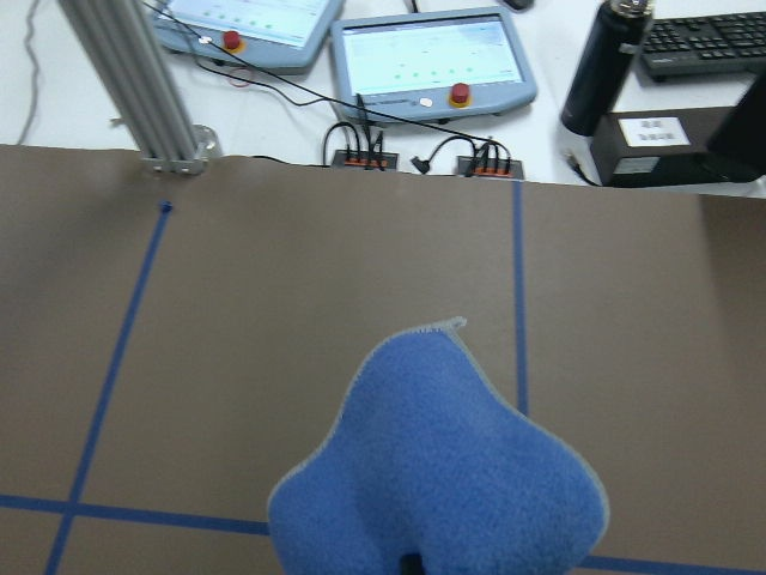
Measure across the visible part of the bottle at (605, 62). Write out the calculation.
Real span ≈ 6.2 cm
Opposite edges: (583, 52), (626, 72)
Apparent span = sqrt((626 - 583)^2 + (72 - 52)^2) = 47 px
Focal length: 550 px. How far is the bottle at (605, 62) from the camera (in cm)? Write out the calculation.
Distance from the camera = focal length * real span / apparent span = 550 * 6.2 / 47 = 72.6 cm
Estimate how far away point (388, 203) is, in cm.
63.9
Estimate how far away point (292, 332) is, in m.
0.560
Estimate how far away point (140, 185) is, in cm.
65.0
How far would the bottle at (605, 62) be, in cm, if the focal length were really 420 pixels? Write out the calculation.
Distance from the camera = focal length * real span / apparent span = 420 * 6.2 / 47 = 55.4 cm
